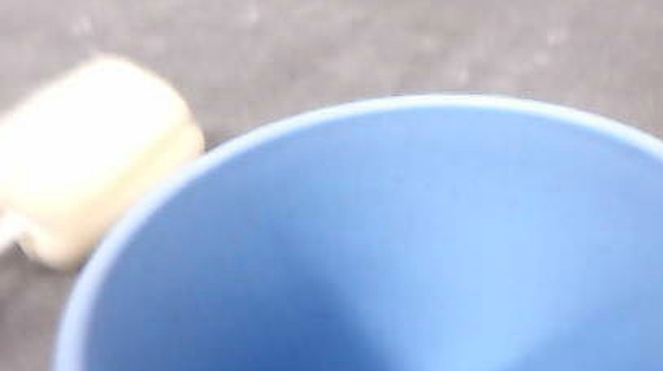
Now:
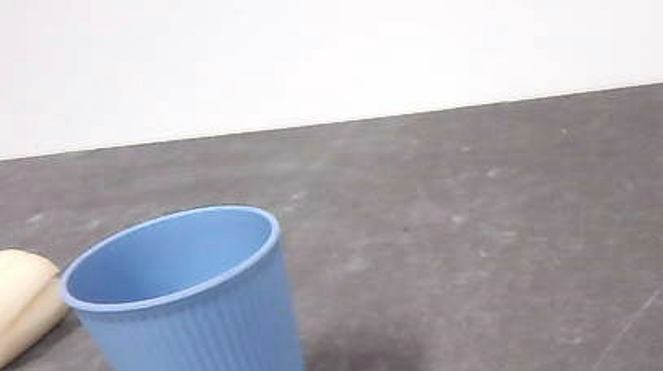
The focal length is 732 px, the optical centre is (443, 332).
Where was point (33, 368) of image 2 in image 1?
hidden
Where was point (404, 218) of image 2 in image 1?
out of view
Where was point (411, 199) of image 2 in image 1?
out of view
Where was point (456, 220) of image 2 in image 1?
out of view
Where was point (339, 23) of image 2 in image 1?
out of view
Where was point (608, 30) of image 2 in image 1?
out of view
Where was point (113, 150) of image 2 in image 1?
out of view
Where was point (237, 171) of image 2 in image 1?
out of view
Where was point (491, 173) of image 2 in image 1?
out of view
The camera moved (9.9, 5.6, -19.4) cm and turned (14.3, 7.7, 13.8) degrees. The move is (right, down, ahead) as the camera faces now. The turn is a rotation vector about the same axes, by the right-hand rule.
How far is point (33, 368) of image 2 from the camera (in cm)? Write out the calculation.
Match in image 1: hidden, so can't triangulate
Estimated depth ≈ 43.8 cm
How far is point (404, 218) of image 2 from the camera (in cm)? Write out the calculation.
Match in image 1: out of view, so can't triangulate
Estimated depth ≈ 53.7 cm
